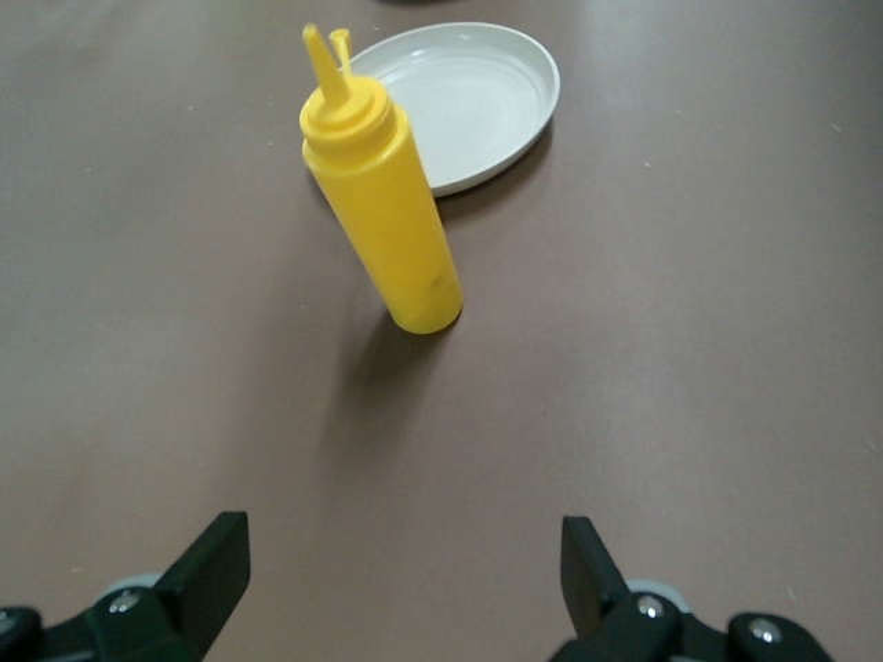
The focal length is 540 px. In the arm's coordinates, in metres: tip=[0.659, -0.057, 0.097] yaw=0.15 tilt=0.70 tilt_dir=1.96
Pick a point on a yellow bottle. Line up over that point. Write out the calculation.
Yellow bottle: pixel (360, 148)
Going straight down, the gripper lands at: (463, 572)
Offset right in the picture: about -0.013 m
Offset up in the picture: about 0.135 m
Picture right, in the arm's axes = (cos(yaw), sin(yaw)) = (cos(0.15), sin(0.15)) = (0.989, 0.149)
Picture up, in the arm's axes = (-sin(yaw), cos(yaw)) = (-0.149, 0.989)
Move = offset right * picture right + offset up * picture up = -0.013 * (0.989, 0.149) + 0.135 * (-0.149, 0.989) = (-0.033, 0.132) m
Goal = tip + move = (0.659, -0.057) + (-0.033, 0.132) = (0.626, 0.075) m
Distance to move = sqrt((-0.033)^2 + 0.132^2) = 0.136 m
Lined up before moving (within 0.02 m)? 0.136 >= 0.02, so no
